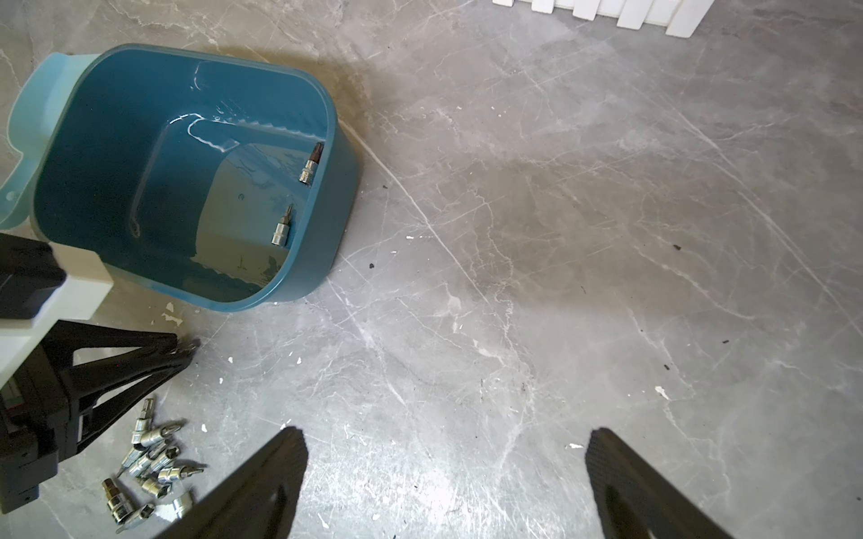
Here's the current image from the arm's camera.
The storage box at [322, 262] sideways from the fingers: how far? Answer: 0.092 meters left
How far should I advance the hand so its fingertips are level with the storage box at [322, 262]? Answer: 0.149 meters
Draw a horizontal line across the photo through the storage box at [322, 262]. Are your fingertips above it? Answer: no
